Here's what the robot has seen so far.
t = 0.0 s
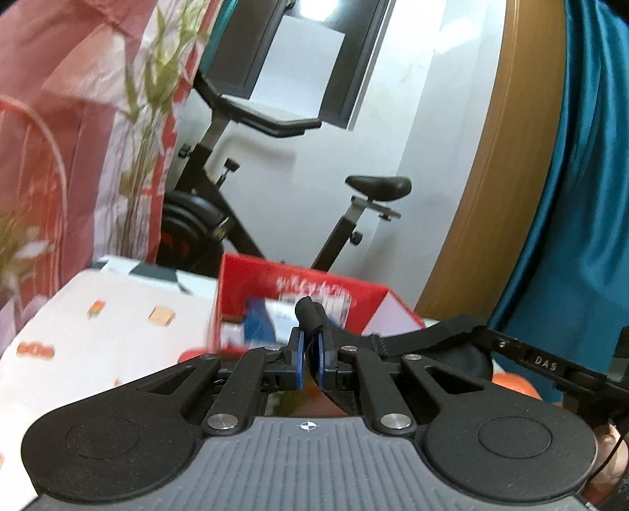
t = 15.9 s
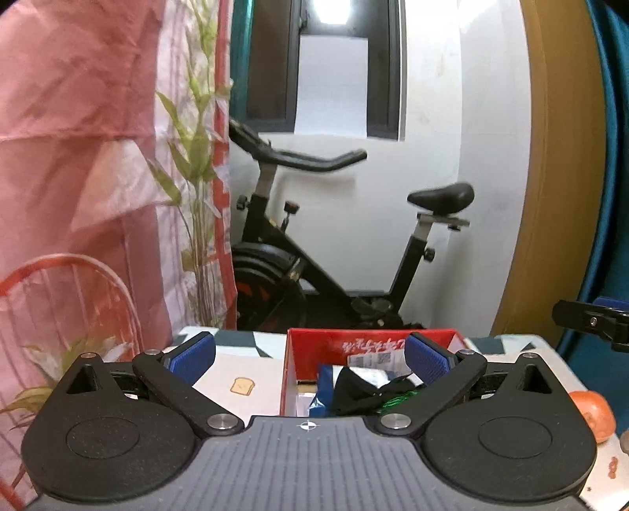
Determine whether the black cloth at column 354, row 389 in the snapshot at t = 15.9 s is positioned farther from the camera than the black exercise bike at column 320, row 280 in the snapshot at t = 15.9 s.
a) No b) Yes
a
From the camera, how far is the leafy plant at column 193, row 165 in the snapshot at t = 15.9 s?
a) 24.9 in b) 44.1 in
a
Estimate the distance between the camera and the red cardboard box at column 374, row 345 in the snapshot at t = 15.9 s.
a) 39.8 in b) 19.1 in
b
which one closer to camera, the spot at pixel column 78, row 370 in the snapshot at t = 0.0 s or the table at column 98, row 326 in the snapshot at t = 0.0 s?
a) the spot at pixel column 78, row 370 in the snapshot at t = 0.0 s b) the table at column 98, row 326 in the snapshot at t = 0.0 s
a
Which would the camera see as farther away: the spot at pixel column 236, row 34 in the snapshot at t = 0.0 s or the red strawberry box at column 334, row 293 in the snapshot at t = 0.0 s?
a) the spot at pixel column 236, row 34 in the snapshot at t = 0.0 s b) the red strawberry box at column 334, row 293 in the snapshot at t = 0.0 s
a
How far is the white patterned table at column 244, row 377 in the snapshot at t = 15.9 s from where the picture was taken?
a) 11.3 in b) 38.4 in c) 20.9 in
c
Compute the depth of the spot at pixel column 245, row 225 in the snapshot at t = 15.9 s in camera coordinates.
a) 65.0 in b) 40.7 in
b
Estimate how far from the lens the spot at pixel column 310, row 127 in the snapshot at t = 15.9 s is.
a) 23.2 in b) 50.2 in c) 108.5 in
b
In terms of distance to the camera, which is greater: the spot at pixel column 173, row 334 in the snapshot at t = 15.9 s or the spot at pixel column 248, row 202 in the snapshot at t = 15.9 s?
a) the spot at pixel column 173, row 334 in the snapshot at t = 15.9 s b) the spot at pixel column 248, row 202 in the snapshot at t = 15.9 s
b
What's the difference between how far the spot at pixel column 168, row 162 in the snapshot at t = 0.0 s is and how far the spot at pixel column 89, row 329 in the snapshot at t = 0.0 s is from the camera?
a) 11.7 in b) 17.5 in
b
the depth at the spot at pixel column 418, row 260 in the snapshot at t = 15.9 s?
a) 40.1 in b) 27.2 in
a
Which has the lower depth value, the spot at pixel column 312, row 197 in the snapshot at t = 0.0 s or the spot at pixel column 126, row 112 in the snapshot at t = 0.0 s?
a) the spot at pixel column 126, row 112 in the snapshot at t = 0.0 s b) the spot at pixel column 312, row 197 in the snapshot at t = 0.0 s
a
